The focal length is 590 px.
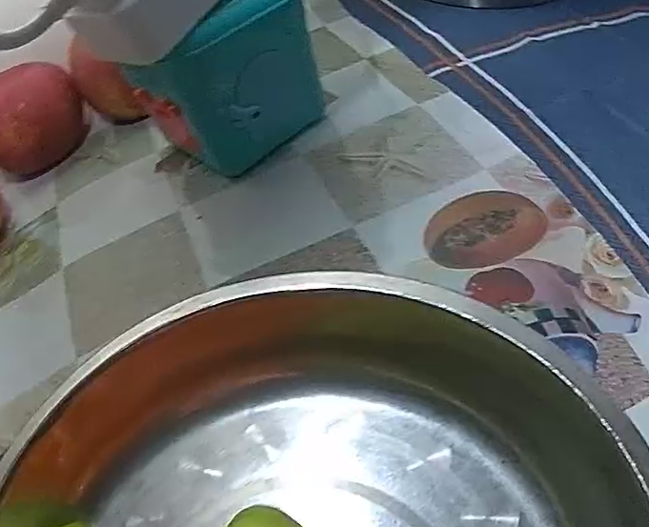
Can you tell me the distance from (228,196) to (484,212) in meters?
0.121

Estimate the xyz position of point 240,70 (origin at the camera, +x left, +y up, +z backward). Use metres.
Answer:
(0.035, 0.089, -0.252)

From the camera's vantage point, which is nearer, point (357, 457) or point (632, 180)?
point (357, 457)

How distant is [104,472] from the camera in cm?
19.3

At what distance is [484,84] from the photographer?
0.303 meters

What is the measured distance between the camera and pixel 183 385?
0.204 metres

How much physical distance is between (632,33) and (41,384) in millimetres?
393

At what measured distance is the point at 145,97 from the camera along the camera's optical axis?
28.0cm

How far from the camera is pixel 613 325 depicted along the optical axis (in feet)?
0.647

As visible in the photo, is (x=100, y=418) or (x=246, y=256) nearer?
(x=100, y=418)

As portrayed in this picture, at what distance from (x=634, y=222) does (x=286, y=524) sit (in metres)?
0.187

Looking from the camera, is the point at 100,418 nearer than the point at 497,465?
No

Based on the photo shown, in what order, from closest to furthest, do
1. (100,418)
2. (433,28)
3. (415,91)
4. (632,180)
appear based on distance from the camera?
(100,418), (632,180), (415,91), (433,28)

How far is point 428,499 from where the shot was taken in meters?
0.172

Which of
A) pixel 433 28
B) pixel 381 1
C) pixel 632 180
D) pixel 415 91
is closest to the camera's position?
pixel 632 180

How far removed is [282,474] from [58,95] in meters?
0.274

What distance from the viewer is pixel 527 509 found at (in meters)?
0.161

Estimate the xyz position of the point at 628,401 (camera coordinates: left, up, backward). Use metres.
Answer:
(-0.105, -0.041, -0.178)

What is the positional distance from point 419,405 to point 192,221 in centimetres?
14.7

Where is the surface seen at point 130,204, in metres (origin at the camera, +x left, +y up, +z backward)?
(0.101, 0.035, -0.299)

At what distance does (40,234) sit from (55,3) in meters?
0.154

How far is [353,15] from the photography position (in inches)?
14.98

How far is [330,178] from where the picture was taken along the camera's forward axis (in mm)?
276
